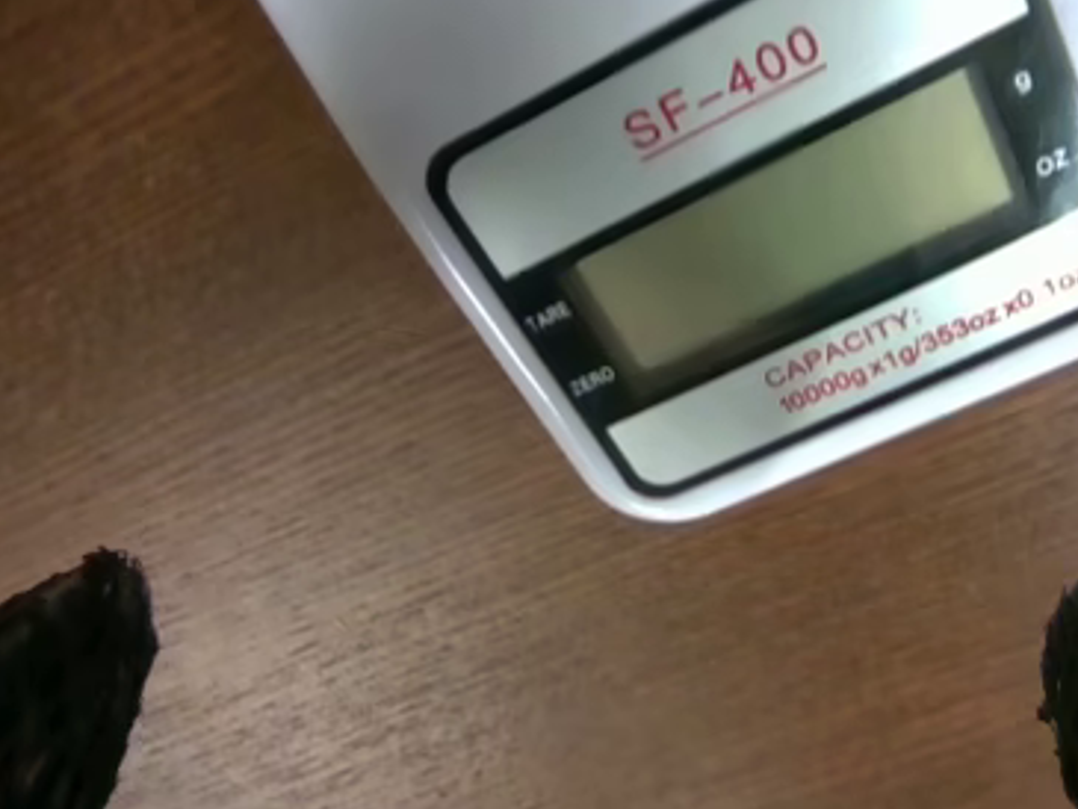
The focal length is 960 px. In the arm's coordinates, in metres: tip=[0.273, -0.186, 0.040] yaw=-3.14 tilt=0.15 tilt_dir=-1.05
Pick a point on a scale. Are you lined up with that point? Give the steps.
Scale: at (860, 66)
Spot straight below the gripper: (628, 459)
Gap right in the image ≈ 0.025 m
Gap up in the image ≈ 0.052 m
Image right, in the arm's axes = (cos(yaw), sin(yaw)) = (cos(-3.14), sin(-3.14)) = (-1.000, -0.002)
Image up, in the arm's axes = (-sin(yaw), cos(yaw)) = (0.002, -1.000)
Move = gap right × image right + gap up × image up = 0.025 × (-1.000, -0.002) + 0.052 × (0.002, -1.000) = (-0.025, -0.052) m
Goal = tip + move = (0.273, -0.186) + (-0.025, -0.052) = (0.248, -0.238) m
Length of the move = √((-0.025)² + (-0.052)²) = 0.058 m
Lined up (within 0.02 m)? 0.058 ≥ 0.02, so no
